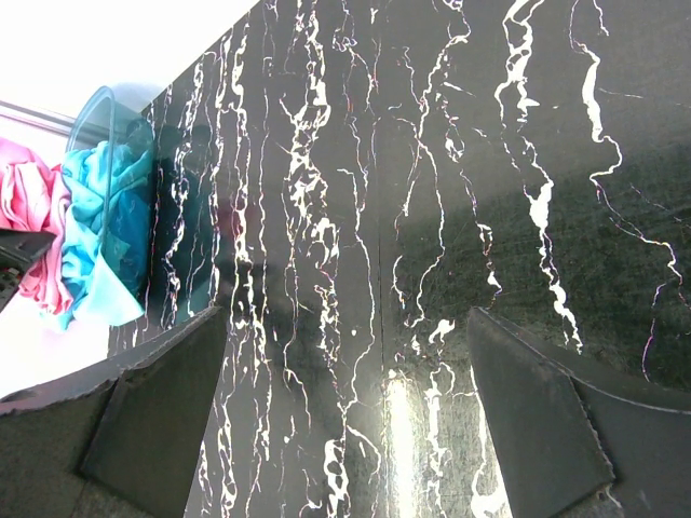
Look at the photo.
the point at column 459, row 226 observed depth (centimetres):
29.1
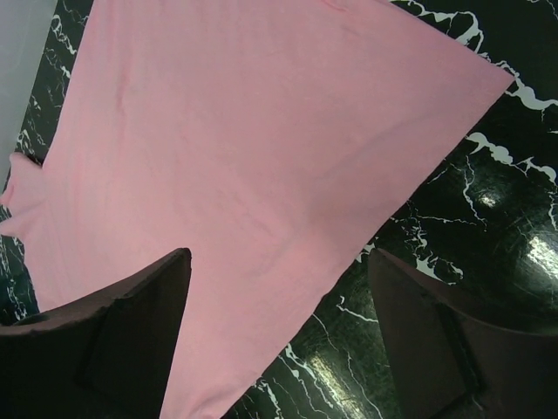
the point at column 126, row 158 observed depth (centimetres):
42.0
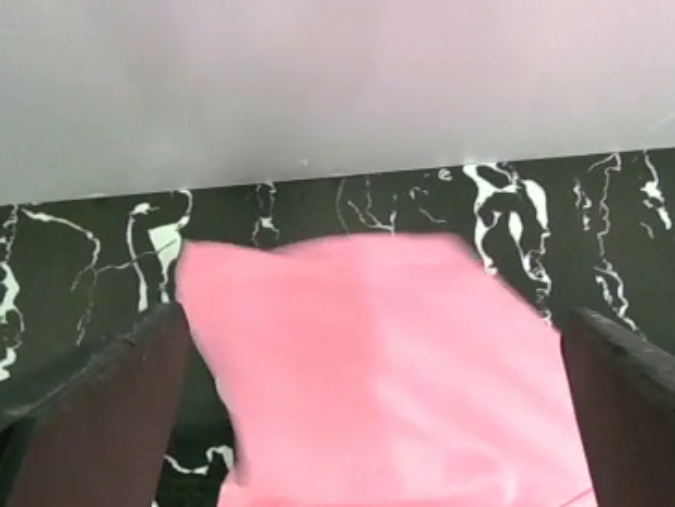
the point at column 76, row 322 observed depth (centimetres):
31.4
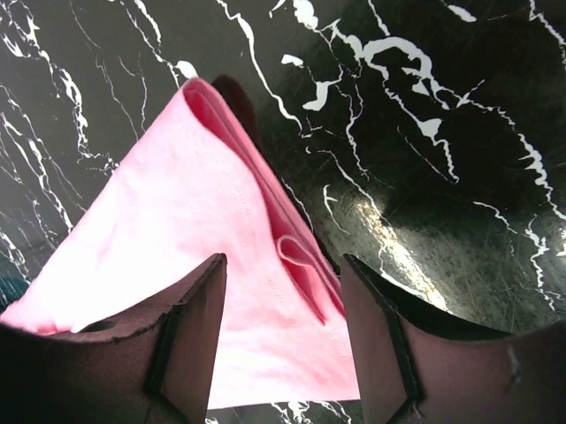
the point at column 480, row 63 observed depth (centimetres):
12.0
